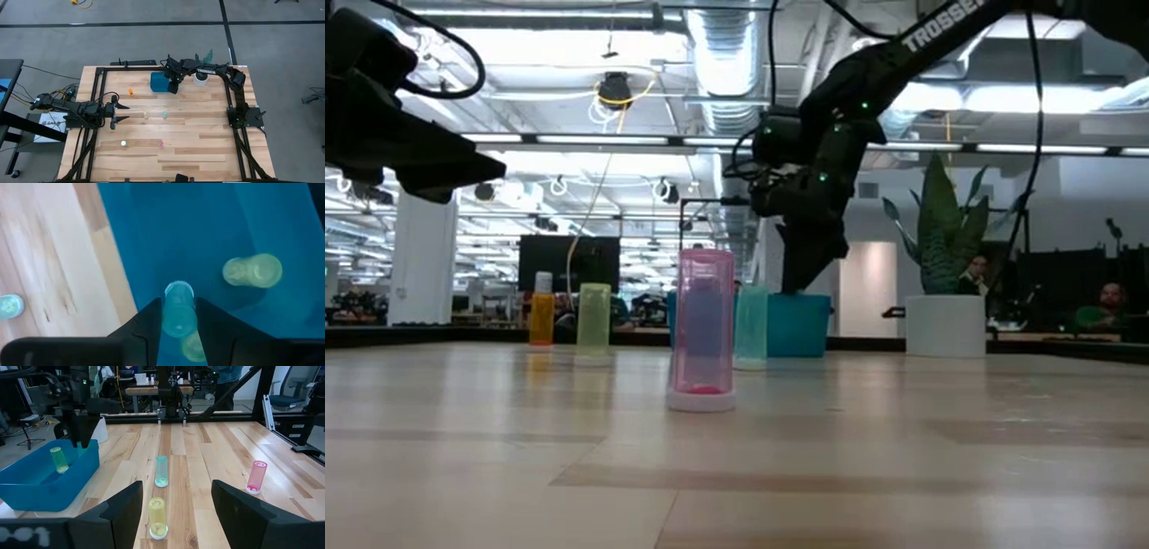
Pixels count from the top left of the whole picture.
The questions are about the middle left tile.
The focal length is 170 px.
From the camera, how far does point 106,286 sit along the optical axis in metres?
0.185

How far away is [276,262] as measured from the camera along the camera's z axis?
0.109 meters

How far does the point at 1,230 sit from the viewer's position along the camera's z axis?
0.195 metres

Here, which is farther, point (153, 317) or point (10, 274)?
point (10, 274)

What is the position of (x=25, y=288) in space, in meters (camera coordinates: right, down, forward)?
(-0.163, 0.016, 0.193)

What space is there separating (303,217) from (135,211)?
6.70 inches

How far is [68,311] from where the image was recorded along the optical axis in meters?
0.189

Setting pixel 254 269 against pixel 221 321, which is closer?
pixel 221 321

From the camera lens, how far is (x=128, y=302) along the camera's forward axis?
18.3 cm

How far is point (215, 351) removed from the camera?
0.074 metres

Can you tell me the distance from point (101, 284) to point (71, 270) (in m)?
0.039

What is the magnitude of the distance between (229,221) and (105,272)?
14.4 centimetres

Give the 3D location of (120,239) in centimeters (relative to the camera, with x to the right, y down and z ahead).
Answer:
(-4.7, -3.9, 17.9)

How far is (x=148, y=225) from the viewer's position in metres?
0.177

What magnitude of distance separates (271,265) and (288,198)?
0.337ft

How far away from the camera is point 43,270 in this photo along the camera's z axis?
0.191 meters

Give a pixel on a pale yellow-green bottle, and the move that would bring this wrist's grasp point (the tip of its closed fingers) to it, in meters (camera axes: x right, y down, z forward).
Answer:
(252, 270), offset (0.050, -0.022, 0.001)

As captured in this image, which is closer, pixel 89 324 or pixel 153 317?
pixel 153 317

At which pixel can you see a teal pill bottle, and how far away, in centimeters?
(178,309), 9.3 centimeters
